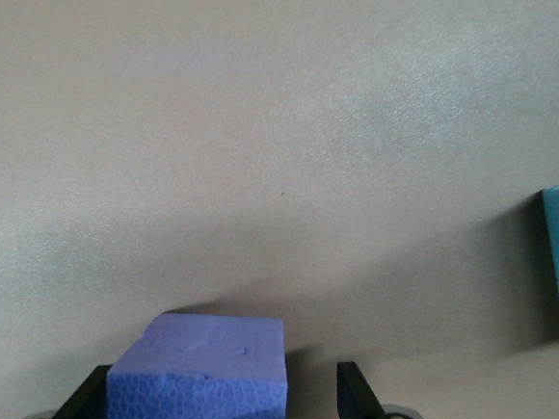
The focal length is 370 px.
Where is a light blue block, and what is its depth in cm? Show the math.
Position in the image: (198, 389)
Edge pixels: (107, 388), (286, 388)
Apparent span = 286 − 107 = 179 px
Physical span ≈ 5.7 cm
Distance = focal length × physical span ÷ apparent span = 370 × 5.7 ÷ 179 = 11.8 cm
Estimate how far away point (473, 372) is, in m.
0.172
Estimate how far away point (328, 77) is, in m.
0.159
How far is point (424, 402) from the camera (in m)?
0.175
